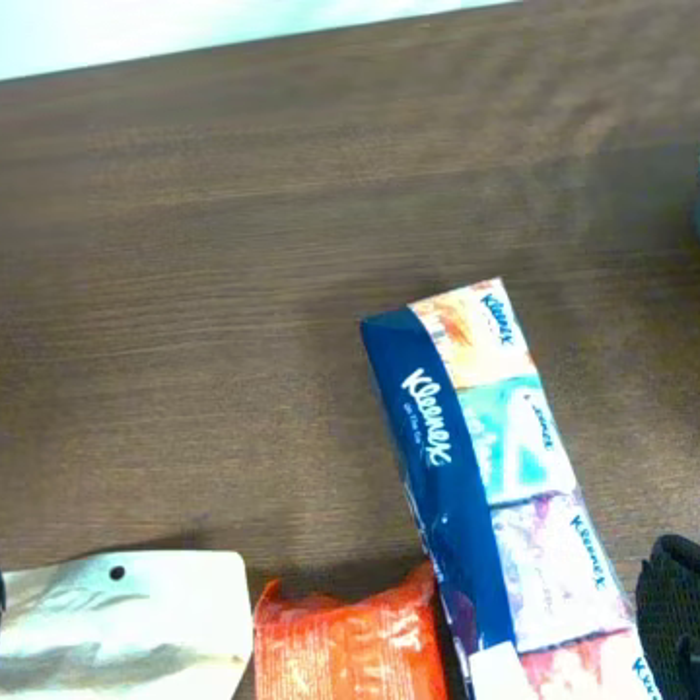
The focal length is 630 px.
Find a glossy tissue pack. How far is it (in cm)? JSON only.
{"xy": [537, 609], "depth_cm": 24.2}
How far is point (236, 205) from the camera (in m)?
0.416
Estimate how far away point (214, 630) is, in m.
0.293
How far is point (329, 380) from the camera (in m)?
0.356
